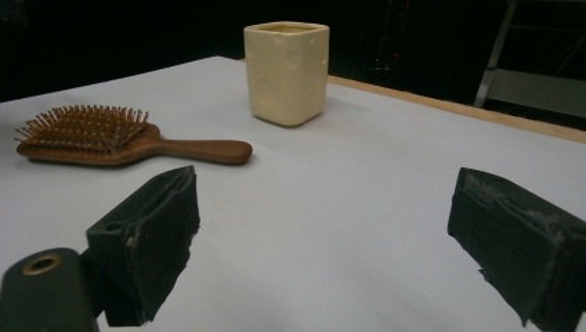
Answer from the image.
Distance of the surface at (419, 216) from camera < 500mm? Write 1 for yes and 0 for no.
1

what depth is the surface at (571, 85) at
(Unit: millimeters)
1307mm

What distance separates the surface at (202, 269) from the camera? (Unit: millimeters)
196mm

